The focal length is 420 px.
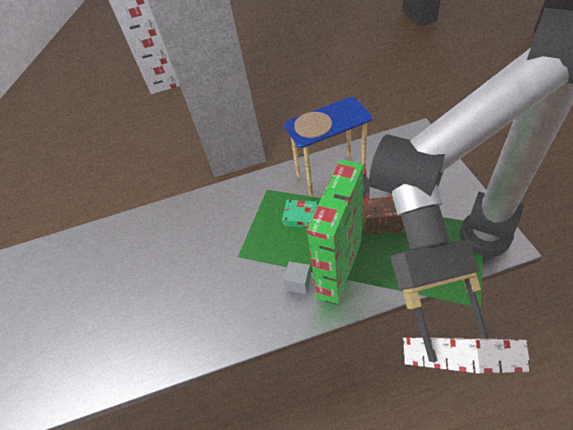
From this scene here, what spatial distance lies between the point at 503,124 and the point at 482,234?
470mm

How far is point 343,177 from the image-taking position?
0.876 meters

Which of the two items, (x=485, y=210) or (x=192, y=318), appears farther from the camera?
(x=192, y=318)

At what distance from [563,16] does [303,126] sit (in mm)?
631

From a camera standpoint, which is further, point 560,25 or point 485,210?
point 485,210

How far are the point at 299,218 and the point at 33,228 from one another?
6.630ft

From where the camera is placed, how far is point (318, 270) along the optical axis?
36.18 inches

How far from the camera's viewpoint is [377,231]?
44.21 inches

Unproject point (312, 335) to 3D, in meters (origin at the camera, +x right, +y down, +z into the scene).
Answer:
(0.060, 0.281, 0.982)

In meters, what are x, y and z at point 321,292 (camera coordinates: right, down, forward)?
(0.084, 0.184, 0.996)

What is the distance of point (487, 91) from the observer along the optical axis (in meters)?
0.617

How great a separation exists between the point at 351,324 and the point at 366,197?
0.341 metres

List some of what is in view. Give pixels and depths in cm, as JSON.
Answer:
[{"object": "block", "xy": [297, 278], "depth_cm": 101.8}, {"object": "box", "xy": [298, 213], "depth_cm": 117.0}, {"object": "coaster", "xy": [312, 124], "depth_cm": 110.7}]

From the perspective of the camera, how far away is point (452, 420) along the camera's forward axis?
160.3 cm

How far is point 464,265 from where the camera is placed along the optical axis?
66.2 cm

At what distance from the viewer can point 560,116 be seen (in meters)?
0.673

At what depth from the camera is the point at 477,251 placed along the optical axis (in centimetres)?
104.3

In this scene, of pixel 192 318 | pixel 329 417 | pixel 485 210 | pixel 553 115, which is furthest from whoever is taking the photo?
pixel 329 417
